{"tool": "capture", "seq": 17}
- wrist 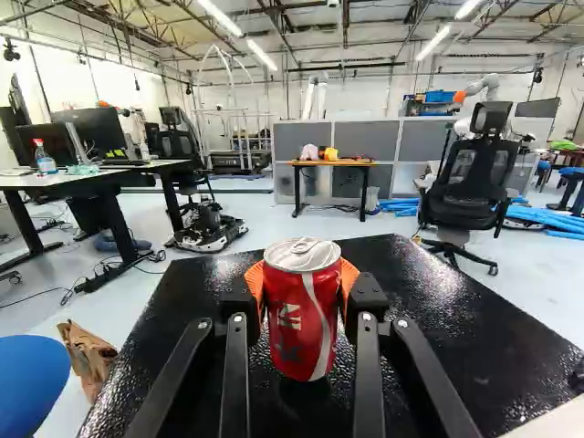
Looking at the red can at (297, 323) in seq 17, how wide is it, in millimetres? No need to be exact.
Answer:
50 mm.
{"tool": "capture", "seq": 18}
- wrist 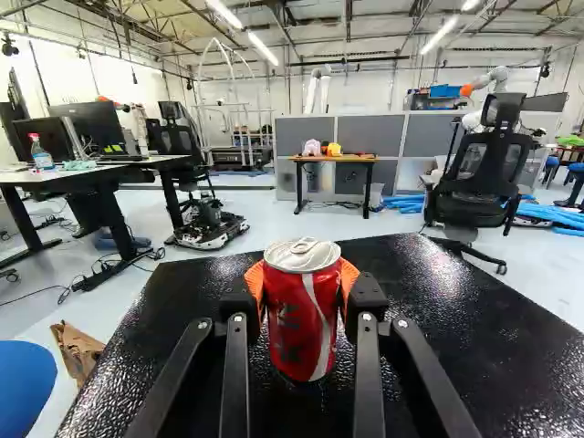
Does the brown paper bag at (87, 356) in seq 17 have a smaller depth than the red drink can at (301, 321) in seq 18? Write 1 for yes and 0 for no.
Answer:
0
